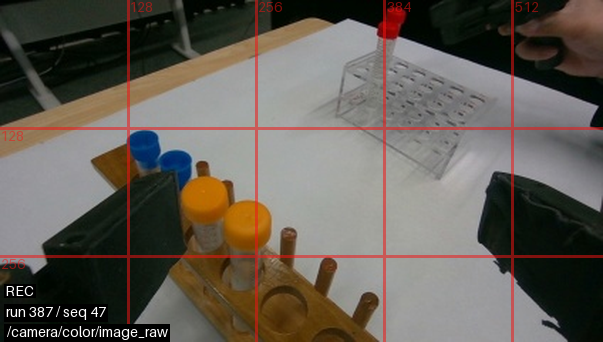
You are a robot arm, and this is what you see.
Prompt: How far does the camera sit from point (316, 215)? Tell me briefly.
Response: Roughly 294 mm from the viewpoint.

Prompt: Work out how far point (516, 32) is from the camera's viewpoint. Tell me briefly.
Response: Somewhere near 323 mm.

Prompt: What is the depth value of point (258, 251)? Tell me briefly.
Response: Somewhere near 138 mm.

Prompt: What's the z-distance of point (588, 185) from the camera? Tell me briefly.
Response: Depth: 345 mm.

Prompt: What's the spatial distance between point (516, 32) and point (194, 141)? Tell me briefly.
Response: approx 371 mm

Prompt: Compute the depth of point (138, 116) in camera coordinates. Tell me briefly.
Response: 386 mm or so.

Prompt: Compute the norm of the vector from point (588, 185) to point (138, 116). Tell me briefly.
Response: Around 536 mm.

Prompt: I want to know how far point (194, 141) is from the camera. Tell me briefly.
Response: The camera is 358 mm from point (194, 141).

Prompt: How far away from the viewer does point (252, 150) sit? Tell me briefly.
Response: That's 354 mm.

